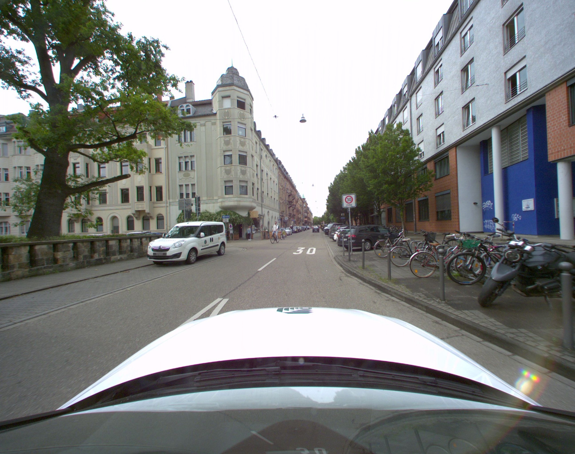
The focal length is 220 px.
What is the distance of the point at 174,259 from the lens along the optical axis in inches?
331

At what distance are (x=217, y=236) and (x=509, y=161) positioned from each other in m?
18.3

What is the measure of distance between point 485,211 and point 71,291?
2259cm

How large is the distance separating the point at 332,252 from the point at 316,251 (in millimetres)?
1346

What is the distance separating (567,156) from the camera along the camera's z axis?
31.3 ft

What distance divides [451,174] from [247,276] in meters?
19.1

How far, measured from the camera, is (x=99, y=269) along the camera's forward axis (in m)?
8.21

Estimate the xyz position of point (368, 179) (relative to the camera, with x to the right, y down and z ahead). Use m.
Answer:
(7.50, -4.42, 20.88)

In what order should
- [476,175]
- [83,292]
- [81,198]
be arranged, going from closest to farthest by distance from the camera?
[83,292] → [81,198] → [476,175]

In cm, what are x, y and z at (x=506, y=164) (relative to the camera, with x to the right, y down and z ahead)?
(1379, -390, 1378)

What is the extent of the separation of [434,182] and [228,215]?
71.6ft

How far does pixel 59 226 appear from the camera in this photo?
1129cm

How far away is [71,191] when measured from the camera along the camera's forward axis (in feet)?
38.7

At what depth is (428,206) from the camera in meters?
21.9

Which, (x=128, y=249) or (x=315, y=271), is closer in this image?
(x=315, y=271)

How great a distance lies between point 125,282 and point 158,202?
83.7 ft

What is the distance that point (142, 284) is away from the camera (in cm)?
599

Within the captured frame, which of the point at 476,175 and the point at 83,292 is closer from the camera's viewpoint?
the point at 83,292

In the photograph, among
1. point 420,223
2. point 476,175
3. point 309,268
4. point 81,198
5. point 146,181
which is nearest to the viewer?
point 309,268

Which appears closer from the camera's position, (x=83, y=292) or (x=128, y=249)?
(x=83, y=292)

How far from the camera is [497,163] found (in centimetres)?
1346

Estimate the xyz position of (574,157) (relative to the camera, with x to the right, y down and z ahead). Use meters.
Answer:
(12.61, -2.98, 9.60)

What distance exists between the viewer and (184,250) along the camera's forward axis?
8668 millimetres
